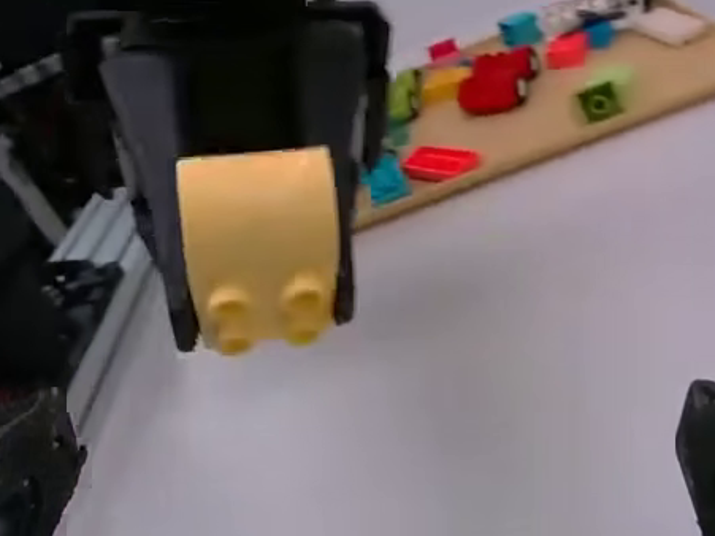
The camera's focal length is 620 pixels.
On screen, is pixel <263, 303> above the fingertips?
Yes.

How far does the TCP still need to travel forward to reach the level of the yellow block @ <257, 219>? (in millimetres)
37 millimetres from the fingertips.

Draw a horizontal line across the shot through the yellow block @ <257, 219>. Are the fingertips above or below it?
The fingertips appear below the yellow block @ <257, 219> in the shot.

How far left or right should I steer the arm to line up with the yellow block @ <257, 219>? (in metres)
Estimate: 0.023 metres left.

